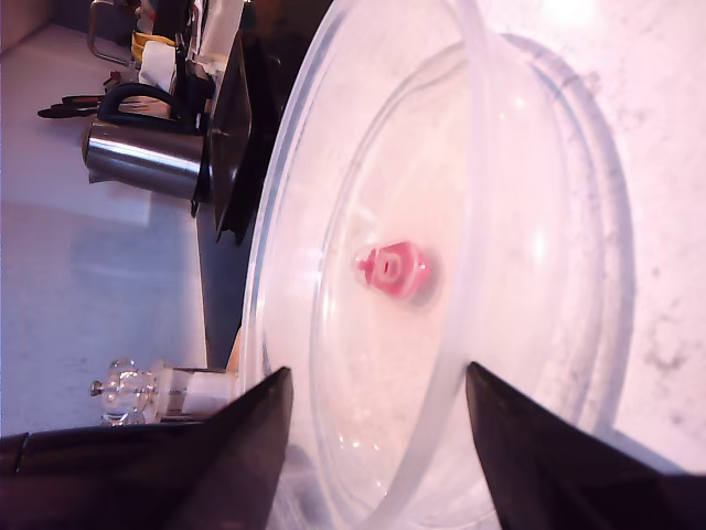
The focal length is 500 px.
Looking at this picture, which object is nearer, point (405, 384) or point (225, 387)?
point (405, 384)

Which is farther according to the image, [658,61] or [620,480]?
[658,61]

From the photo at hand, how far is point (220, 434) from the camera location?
3.71 inches

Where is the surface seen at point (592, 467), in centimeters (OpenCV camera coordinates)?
(3.7, 3.1, 8.1)

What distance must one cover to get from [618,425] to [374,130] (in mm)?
245

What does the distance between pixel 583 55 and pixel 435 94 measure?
107 millimetres

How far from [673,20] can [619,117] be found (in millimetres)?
32

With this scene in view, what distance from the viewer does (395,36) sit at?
326 millimetres

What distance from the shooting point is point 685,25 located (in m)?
0.153

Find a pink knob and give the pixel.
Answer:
[392, 268]

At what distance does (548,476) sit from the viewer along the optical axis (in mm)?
84

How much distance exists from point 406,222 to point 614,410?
16.0cm

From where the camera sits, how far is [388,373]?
27.6 cm

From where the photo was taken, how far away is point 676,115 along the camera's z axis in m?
0.151

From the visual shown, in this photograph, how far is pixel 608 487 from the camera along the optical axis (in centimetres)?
7.1

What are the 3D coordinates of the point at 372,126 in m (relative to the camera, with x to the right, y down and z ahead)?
(0.005, -0.101, 0.340)

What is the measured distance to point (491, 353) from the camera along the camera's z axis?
0.656 ft

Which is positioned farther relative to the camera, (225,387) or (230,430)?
(225,387)
